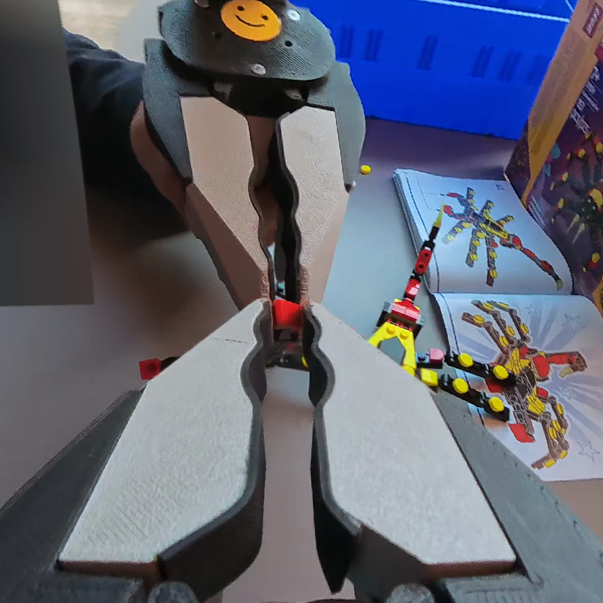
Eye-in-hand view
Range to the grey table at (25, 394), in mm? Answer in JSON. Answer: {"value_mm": 238}
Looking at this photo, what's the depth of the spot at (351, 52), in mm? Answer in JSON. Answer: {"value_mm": 424}
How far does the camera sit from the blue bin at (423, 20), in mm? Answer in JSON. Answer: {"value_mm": 397}
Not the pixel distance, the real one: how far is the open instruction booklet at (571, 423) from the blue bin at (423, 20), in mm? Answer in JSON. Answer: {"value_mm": 328}
